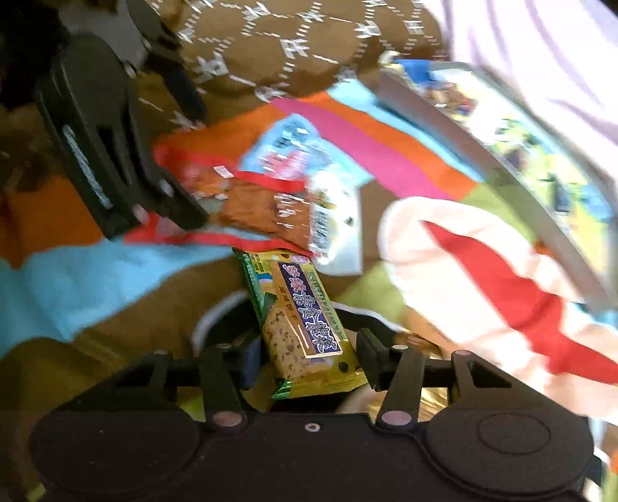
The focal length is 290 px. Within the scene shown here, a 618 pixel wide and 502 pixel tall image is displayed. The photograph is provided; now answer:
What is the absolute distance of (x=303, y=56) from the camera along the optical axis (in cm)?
25.5

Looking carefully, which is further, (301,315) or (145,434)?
(301,315)

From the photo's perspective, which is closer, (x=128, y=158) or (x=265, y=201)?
(x=128, y=158)

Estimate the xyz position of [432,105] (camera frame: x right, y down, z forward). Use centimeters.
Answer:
(11.4, -15.3, 22.7)

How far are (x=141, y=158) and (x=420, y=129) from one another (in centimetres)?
26.4

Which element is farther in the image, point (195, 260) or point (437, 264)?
point (437, 264)

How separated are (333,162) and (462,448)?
0.728 feet

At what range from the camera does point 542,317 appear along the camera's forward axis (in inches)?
6.86

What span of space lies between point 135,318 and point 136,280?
25 mm

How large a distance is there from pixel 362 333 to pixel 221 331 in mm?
78

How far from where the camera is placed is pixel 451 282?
0.20 m

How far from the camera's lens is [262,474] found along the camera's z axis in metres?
0.04

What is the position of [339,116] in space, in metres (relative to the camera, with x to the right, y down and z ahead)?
(0.027, -0.153, 0.264)

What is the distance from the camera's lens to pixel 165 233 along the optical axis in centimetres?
17.2

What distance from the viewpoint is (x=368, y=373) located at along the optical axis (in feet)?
0.35

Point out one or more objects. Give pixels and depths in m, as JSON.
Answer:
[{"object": "yellow-green biscuit bar", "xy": [304, 328], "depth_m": 0.134}]

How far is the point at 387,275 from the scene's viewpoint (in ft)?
0.70

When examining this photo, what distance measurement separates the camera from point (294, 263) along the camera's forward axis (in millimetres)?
165
